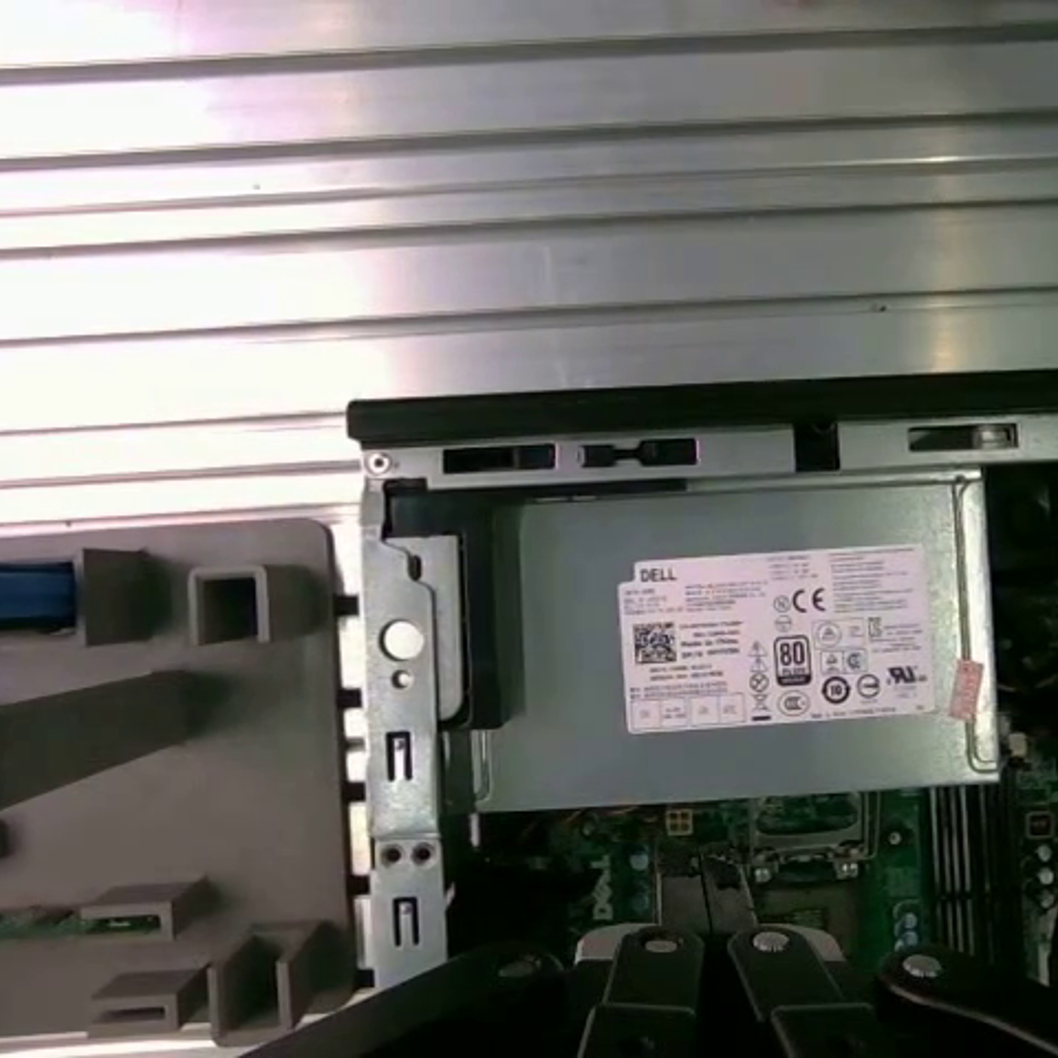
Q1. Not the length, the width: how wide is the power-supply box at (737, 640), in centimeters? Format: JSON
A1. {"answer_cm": 7.6}

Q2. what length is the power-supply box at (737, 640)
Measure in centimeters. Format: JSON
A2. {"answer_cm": 11.7}

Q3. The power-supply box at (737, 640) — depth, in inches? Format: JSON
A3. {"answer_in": 8.5}

